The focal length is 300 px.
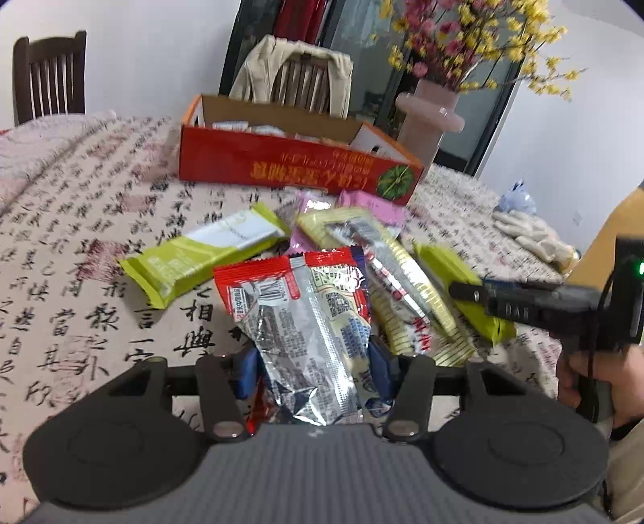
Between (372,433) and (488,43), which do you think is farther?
(488,43)

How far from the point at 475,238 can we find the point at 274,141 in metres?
0.34

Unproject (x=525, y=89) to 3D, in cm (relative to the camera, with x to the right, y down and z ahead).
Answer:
(187.5, -159.6, 186.6)

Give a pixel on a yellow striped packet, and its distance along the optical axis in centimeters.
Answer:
(402,290), 21.2 centimeters

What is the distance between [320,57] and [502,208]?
3.266ft

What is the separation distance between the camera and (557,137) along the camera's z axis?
5.896 feet

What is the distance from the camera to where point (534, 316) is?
0.17m

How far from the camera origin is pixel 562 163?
1.84 m

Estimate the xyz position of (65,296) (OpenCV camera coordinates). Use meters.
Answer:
(-0.184, 0.021, 0.162)

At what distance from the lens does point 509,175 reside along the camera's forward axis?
7.516 feet

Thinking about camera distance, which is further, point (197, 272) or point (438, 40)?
point (438, 40)

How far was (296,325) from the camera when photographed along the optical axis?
0.457 ft

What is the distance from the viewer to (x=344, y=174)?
0.38 metres

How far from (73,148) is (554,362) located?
720 mm

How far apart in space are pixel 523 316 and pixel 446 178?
1.946 feet

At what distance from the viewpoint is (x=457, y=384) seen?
0.09 m

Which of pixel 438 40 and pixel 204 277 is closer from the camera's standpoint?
pixel 204 277

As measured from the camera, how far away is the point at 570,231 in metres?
1.91
